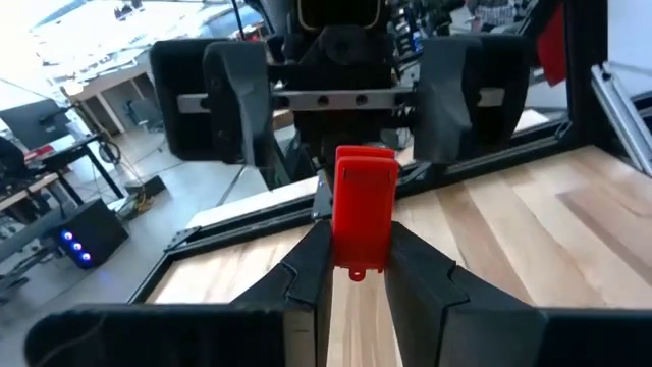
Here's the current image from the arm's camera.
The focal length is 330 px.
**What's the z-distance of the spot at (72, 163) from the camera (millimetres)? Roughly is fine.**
Approx. 3490 mm

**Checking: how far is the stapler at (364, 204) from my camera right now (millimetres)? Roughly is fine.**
Approx. 90 mm

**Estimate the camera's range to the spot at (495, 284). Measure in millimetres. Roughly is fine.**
Approx. 331 mm

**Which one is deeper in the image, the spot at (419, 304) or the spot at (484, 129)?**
The spot at (484, 129)

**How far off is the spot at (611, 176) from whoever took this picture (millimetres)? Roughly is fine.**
Approx. 401 mm

